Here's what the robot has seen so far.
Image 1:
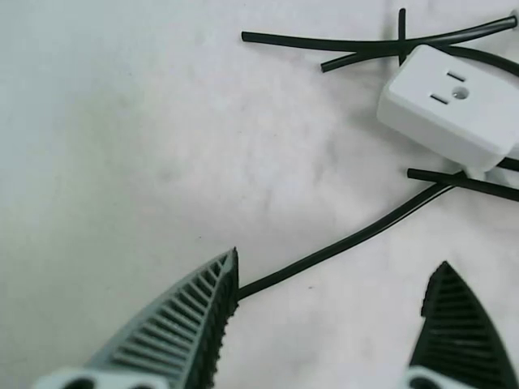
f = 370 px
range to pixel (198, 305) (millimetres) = 97
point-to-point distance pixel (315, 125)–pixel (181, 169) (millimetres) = 70
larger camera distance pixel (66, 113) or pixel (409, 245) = pixel (66, 113)
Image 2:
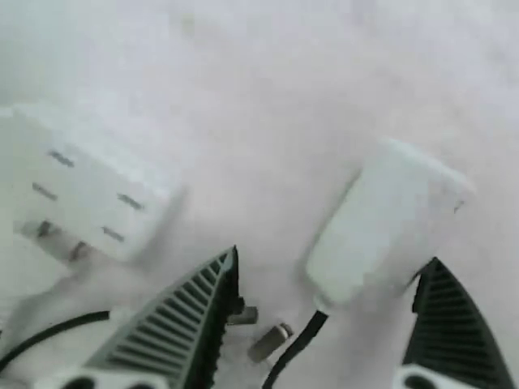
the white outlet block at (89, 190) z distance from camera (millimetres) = 108
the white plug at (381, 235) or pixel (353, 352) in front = white plug at (381, 235)
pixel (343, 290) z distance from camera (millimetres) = 117
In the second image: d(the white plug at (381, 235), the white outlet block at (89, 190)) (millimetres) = 88
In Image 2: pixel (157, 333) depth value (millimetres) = 88
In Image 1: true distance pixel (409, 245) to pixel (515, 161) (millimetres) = 52
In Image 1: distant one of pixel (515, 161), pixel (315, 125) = pixel (315, 125)
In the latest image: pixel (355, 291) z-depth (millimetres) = 115
